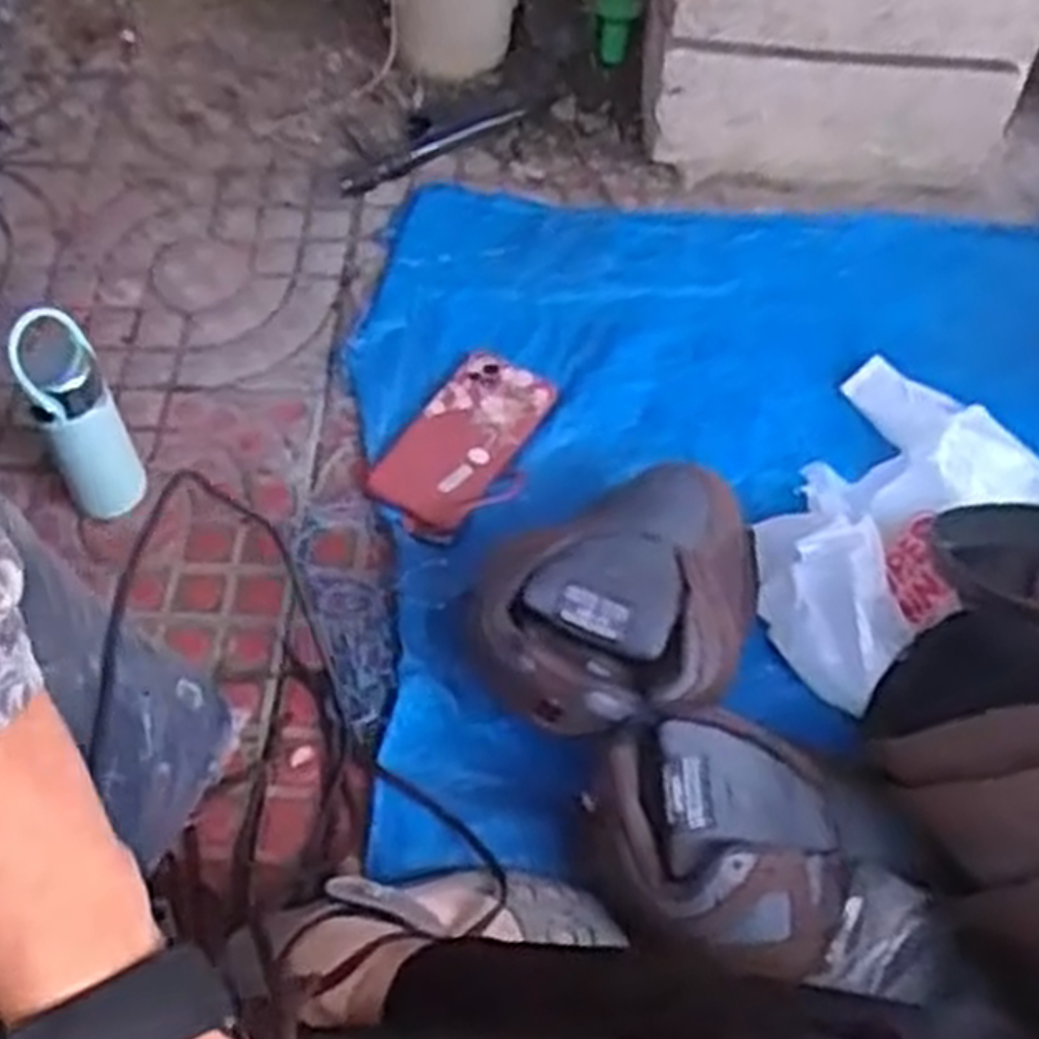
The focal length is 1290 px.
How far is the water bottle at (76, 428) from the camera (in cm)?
90.9
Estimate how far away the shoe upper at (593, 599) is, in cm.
83.2
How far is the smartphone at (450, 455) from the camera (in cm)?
98.1
